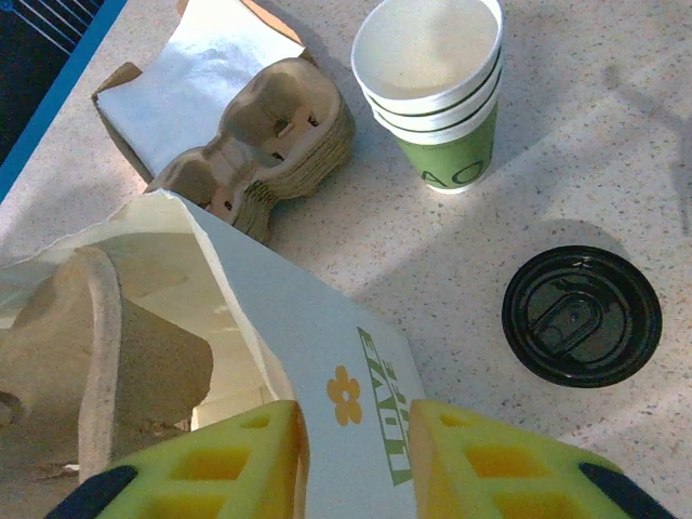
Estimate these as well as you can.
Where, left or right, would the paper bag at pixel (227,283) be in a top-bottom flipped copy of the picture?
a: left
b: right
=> a
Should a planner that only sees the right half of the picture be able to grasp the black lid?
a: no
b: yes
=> b
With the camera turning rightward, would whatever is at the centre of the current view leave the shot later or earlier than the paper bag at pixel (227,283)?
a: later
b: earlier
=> a
